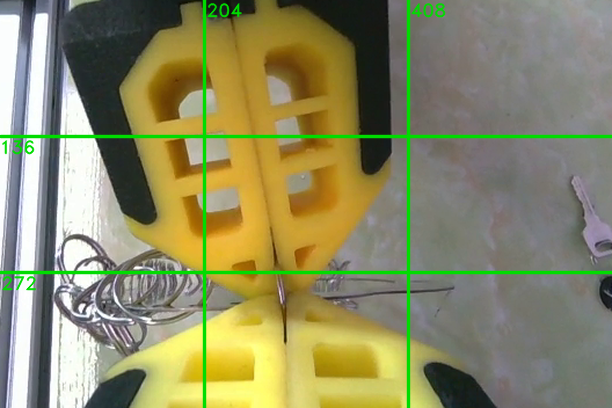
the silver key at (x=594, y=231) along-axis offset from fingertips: 0.169 m.
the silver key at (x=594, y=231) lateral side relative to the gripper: Right.
